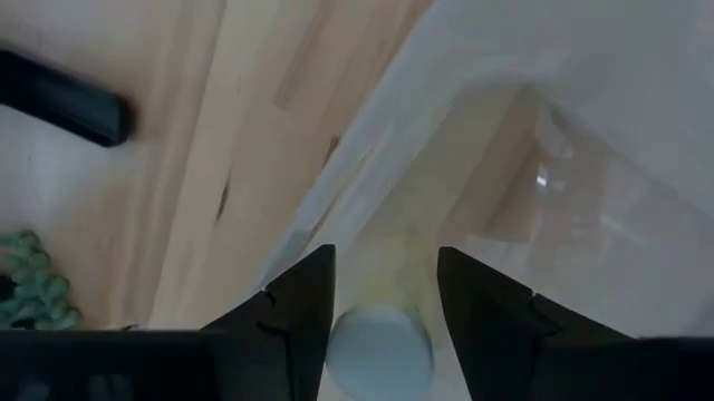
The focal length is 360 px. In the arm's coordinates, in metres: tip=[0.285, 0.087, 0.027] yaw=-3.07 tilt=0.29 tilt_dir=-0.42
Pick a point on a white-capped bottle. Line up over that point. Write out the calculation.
White-capped bottle: at (379, 348)
Spot straight below the gripper: (393, 267)
Error right in the picture ≈ 0.002 m
Error up in the picture ≈ -0.010 m
Picture right, in the arm's axes = (cos(yaw), sin(yaw)) = (cos(-3.07), sin(-3.07)) = (-0.997, -0.072)
Picture up, in the arm's axes = (-sin(yaw), cos(yaw)) = (0.072, -0.997)
Move = error right × picture right + error up × picture up = 0.002 × (-0.997, -0.072) + (-0.010) × (0.072, -0.997) = (-0.003, 0.010) m
Target = tip + move = (0.285, 0.087) + (-0.003, 0.010) = (0.282, 0.097) m
Length of the move = √((-0.003)² + 0.010²) = 0.010 m
Lined up before the move (within 0.02 m)? 0.010 < 0.02, so yes
